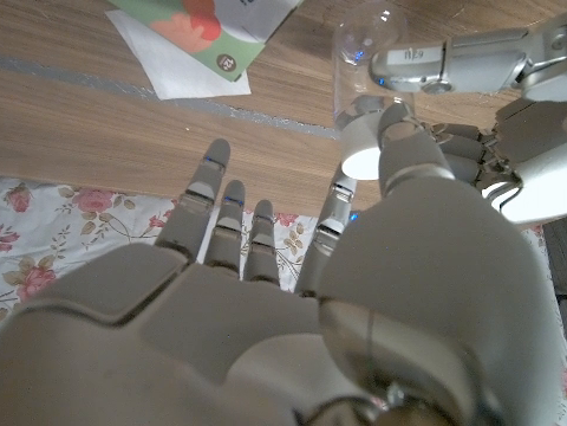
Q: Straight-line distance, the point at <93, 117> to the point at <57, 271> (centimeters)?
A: 27.4 cm.
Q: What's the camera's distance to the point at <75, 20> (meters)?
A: 0.239 m.
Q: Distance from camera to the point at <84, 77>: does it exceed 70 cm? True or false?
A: False.
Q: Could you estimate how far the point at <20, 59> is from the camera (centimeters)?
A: 27.1 cm.
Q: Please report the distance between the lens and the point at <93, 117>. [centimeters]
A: 33.8 cm.
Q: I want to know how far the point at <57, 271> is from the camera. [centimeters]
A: 45.3 cm.
